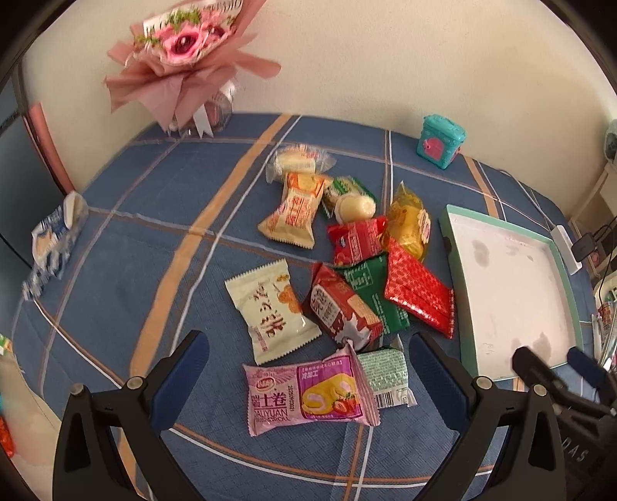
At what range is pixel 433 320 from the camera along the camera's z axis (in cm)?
20.4

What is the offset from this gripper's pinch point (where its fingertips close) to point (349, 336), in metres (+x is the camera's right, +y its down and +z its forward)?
(0.035, 0.024, 0.057)

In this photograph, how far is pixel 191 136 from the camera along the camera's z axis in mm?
425

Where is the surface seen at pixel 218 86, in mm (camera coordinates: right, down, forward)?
(-139, -282, 274)

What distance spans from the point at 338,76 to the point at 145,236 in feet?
1.56

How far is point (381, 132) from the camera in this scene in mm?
442

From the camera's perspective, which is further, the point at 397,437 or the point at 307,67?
the point at 307,67

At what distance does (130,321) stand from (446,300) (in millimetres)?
356

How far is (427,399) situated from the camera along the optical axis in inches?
7.20

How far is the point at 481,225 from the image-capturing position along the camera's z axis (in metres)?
0.29

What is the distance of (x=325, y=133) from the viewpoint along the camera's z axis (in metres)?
0.42

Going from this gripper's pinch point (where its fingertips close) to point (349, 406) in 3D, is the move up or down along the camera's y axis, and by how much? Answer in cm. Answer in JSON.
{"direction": "down", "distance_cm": 6.1}

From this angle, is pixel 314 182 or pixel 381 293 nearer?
pixel 381 293

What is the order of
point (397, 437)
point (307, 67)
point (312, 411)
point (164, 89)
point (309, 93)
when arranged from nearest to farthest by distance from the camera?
point (312, 411)
point (397, 437)
point (164, 89)
point (307, 67)
point (309, 93)

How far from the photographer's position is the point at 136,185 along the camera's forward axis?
0.34 meters

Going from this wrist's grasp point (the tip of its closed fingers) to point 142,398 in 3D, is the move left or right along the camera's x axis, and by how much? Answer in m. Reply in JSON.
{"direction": "left", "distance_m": 0.054}

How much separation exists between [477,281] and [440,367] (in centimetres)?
24.7

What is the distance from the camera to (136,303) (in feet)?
0.73

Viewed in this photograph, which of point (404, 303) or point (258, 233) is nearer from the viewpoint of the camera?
point (404, 303)

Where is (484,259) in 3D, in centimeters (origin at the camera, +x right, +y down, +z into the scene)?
(25.4, -0.9, 27.2)

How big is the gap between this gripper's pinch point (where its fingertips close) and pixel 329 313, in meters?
0.07

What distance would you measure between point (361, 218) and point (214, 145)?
1.093 feet

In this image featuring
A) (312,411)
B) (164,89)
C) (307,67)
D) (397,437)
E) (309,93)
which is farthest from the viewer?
(309,93)

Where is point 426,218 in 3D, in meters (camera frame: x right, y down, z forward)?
(0.139, -0.054, 0.249)

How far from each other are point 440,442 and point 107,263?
1.513 feet

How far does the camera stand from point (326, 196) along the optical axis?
0.30 metres

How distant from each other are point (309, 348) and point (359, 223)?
0.13 m
